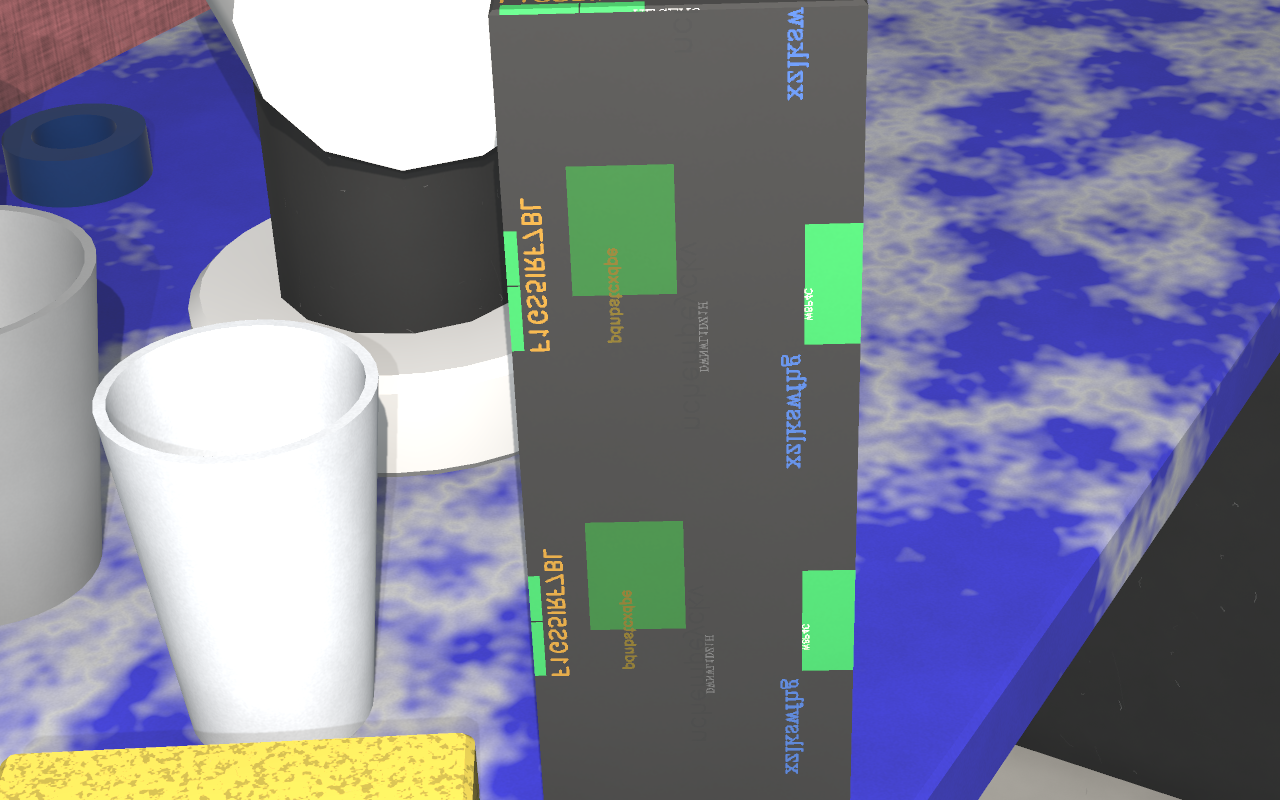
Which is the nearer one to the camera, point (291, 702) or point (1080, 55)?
point (291, 702)

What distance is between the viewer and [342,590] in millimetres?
522

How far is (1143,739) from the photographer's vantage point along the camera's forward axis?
1.574 metres

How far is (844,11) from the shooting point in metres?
0.407

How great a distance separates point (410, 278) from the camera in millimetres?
646

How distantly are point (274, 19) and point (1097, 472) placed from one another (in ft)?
0.881

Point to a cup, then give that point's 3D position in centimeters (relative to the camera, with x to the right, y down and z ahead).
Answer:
(254,523), at (-8.7, 2.8, 49.6)

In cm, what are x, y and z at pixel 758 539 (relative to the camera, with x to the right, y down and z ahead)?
(2.5, 3.0, 46.8)

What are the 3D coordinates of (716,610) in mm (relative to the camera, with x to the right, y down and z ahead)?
(17, 46, 478)

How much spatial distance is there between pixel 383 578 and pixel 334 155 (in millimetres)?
122

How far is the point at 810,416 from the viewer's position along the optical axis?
453 millimetres

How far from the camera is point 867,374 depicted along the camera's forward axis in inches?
27.39

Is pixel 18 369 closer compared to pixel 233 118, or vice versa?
pixel 18 369

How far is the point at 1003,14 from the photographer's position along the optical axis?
959 mm

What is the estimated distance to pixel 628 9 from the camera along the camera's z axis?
1.338 feet

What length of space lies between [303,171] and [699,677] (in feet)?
0.741

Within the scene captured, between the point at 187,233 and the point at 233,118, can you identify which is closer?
the point at 187,233

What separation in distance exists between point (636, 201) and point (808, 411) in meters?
0.059
